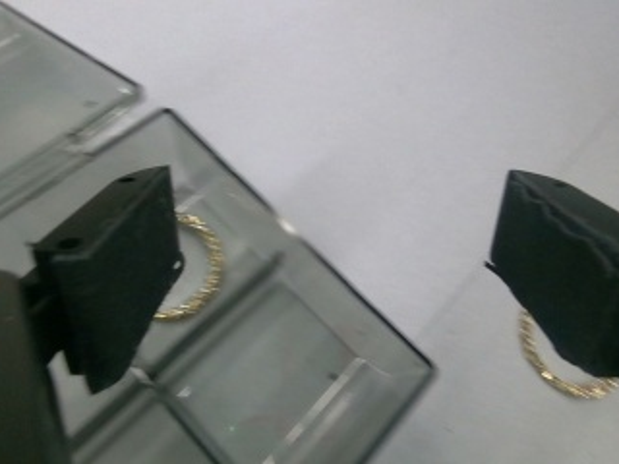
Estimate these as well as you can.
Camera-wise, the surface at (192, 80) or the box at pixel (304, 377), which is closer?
The box at pixel (304, 377)

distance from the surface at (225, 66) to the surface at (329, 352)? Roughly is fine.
15 centimetres

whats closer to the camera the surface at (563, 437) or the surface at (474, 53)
The surface at (563, 437)

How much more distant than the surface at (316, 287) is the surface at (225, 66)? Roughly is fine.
4 centimetres

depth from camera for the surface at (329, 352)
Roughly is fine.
16 centimetres

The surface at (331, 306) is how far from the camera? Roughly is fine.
17 centimetres

